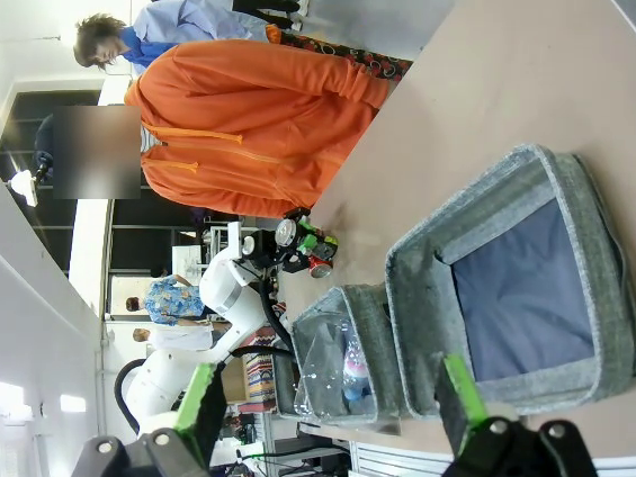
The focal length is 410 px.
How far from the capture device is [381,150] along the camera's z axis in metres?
0.72

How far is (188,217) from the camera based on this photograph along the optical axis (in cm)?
594.2

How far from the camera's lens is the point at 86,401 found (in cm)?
414.0

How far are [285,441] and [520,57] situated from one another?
269.7cm

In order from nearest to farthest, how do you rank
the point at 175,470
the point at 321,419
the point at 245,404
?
the point at 175,470 → the point at 321,419 → the point at 245,404

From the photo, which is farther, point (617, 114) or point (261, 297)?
point (261, 297)

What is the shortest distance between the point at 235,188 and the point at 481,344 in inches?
33.81

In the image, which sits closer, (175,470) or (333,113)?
(175,470)

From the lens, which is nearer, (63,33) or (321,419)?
(321,419)

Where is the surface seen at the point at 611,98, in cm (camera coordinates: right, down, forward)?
(27.3, -13.3, 29.0)

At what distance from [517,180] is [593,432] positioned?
0.864ft

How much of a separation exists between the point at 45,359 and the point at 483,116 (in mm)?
4007

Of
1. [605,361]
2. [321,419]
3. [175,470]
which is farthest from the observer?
[321,419]

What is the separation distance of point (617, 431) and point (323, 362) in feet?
2.04

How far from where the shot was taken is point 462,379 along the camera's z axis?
0.424 ft

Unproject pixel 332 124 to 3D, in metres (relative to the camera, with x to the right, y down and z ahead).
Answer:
(0.038, -0.296, 1.019)

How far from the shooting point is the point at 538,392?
0.36 m

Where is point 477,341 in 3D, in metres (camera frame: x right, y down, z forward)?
(0.199, 0.127, 0.464)

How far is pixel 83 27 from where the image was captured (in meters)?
1.54

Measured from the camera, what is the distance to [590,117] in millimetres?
316

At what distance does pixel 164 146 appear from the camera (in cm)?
104.1

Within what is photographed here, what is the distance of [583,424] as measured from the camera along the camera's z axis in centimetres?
30.5

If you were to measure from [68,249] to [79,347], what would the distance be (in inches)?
57.57
